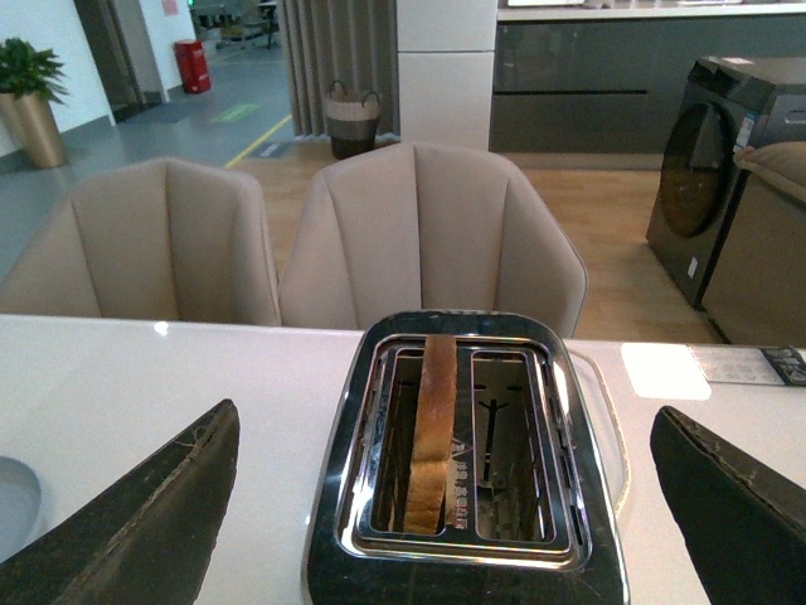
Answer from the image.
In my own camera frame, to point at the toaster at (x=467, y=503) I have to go down.
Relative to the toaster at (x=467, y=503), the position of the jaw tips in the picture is higher.
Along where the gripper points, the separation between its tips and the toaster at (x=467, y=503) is 92 mm.
